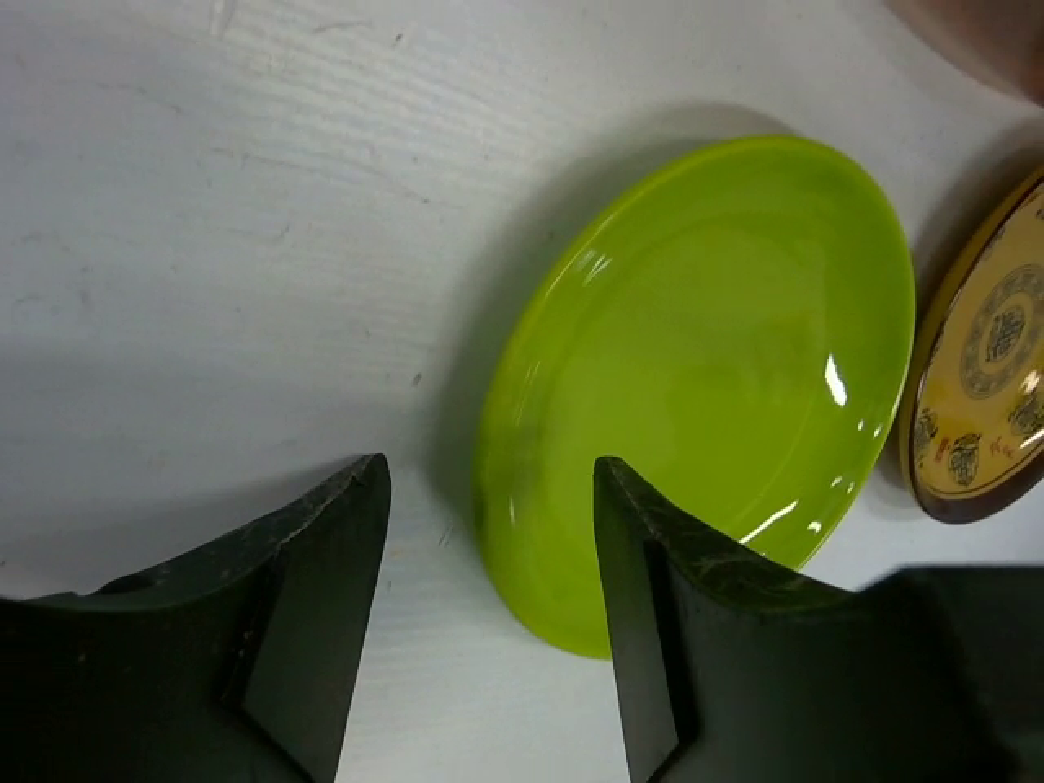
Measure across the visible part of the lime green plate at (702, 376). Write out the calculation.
Physical span ≈ 14.8 cm
Opposite edges: (534, 635), (851, 160)
Span in pixels = √((851 − 534)² + (635 − 160)²) = 571 px
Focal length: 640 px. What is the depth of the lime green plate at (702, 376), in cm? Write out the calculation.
Distance = focal length × physical span / span in pixels = 640 × 14.8 / 571 = 16.6 cm
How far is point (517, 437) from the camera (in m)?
0.155
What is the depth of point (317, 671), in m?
0.103
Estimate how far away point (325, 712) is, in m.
0.108
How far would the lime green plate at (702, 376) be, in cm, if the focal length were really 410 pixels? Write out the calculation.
Distance = focal length × physical span / span in pixels = 410 × 14.8 / 571 = 10.6 cm
